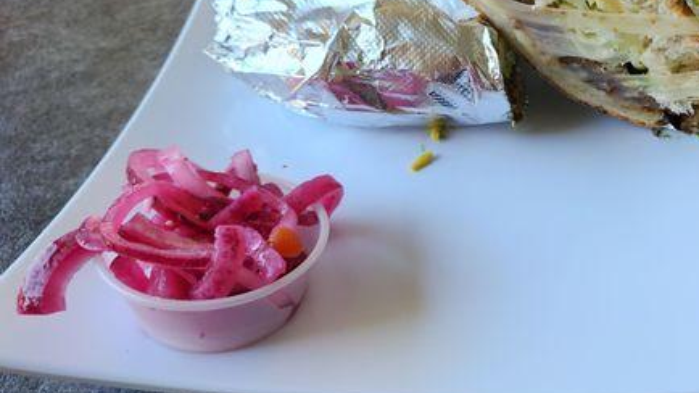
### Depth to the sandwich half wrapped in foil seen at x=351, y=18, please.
around 46.8 cm

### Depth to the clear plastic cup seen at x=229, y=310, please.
around 38.9 cm

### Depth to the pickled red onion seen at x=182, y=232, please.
around 40.1 cm

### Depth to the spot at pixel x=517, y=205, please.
around 44.2 cm

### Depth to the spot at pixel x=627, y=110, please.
around 46.4 cm

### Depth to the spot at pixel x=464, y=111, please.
around 46.2 cm

